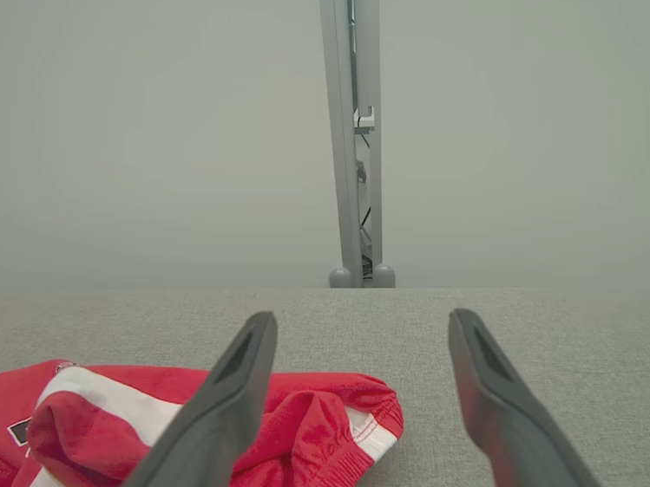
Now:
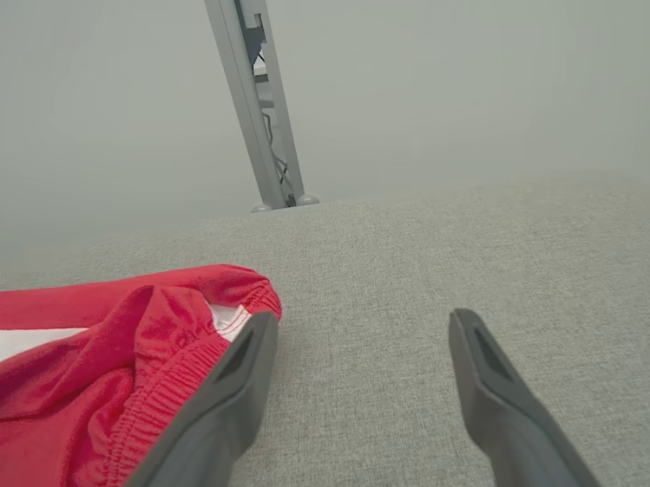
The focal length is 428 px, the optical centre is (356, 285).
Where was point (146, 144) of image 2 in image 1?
[249, 201]
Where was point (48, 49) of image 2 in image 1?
[183, 113]
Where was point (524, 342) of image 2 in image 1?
[617, 485]
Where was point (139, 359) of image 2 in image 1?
[296, 459]
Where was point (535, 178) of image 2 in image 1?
[621, 298]
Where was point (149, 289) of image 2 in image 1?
[309, 396]
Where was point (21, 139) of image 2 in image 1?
[142, 183]
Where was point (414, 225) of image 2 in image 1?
[505, 334]
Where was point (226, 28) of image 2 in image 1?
[339, 113]
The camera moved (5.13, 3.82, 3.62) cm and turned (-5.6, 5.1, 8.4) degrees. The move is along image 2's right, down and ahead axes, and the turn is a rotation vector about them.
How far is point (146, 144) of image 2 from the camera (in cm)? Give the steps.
In image 1: (249, 201)
Lens distortion: small
Without the rotation = (249, 201) rotated by (5.6, -5.1, -8.4) degrees = (190, 174)
Shift in x = 190 - 146 = 44 px
Pixels from centre = 190 - 356 = -166 px
Depth = (focal length * move right - pixels from centre * move ahead) / shift = (428 * 5.13 - (-166) * 3.62) / 44 = (2195.64 - (-600.92)) / 44 = 2796.56 / 44 = 63.6 cm
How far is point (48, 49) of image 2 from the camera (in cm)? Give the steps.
In image 1: (183, 113)
Lens distortion: too large to triangulate
Depth by eye ≈ 55.3 cm
